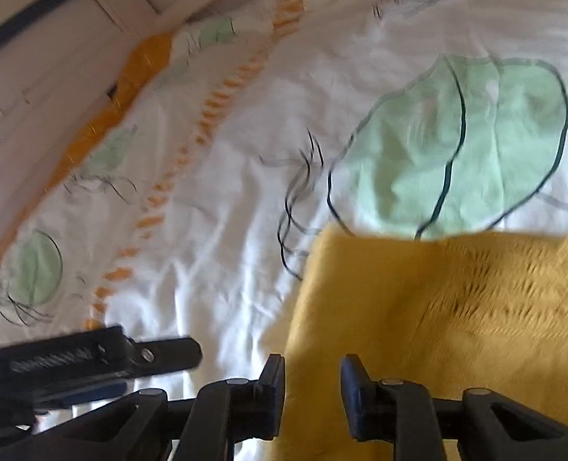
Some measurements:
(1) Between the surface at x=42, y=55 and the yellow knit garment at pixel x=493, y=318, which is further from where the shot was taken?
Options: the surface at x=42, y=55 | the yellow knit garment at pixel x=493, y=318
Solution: the surface at x=42, y=55
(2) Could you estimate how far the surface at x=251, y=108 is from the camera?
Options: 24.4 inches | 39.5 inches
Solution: 24.4 inches
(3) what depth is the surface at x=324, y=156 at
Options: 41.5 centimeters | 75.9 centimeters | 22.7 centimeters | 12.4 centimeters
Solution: 41.5 centimeters
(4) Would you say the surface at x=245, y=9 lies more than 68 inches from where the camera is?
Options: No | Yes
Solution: No
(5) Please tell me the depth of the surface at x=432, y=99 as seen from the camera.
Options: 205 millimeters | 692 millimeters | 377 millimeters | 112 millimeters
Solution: 377 millimeters
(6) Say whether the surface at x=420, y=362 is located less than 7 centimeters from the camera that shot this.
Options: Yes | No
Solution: No
